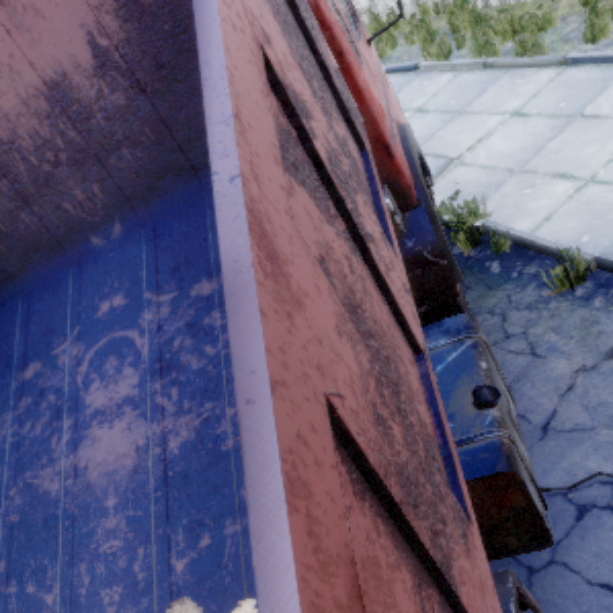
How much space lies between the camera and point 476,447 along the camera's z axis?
3.74m

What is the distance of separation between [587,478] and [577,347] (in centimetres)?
138

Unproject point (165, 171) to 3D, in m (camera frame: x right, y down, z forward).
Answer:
(-0.79, -0.72, 3.60)

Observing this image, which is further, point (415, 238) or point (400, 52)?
point (400, 52)

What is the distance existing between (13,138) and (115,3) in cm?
93

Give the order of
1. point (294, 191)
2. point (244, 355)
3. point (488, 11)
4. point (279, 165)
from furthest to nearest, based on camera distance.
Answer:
1. point (488, 11)
2. point (294, 191)
3. point (279, 165)
4. point (244, 355)

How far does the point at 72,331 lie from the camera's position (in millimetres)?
3583

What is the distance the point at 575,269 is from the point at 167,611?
5.22 meters

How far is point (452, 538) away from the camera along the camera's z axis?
185 centimetres

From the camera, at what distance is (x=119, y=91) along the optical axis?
3377 millimetres

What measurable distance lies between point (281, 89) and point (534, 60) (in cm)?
904

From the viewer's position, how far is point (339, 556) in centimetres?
107

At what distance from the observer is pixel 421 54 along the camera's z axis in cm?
1283

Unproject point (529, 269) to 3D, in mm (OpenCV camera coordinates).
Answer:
(2184, -321, 7025)

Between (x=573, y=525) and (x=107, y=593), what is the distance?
3.45m

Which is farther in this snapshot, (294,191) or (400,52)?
(400,52)

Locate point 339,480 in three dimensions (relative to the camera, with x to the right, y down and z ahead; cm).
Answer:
(6, 33, 121)

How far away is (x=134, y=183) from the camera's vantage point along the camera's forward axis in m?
3.64

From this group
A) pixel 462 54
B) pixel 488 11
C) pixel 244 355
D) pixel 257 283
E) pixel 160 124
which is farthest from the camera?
pixel 488 11

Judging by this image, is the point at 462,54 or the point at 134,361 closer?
the point at 134,361

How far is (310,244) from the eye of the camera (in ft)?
5.85

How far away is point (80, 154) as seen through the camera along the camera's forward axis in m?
3.56

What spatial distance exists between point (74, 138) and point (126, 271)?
750 mm
